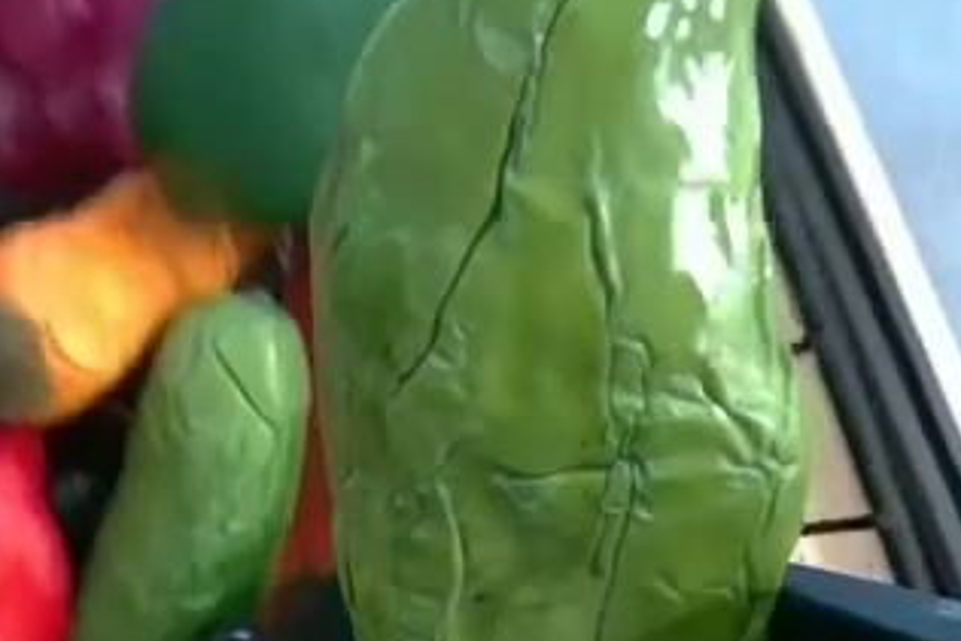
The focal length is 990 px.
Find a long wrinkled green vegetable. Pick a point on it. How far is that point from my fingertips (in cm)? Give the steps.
Where the fingertips would meet: pixel (543, 599), depth ≈ 10.9 cm
Long wrinkled green vegetable: pixel (564, 429), depth ≈ 7.5 cm
Ahead = object depth - fingertip depth = 7.5 - 10.9 = -3.4 cm
Right of the fingertips ≈ -0.2 cm
Down from the fingertips ≈ -1.9 cm
Distance = √(ahead² + right² + down²) = √((-3.4)² + (-0.2)² + (-1.9)²) = 3.9 cm
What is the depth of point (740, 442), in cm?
7.6
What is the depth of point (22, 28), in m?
0.18
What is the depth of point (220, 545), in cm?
17.8
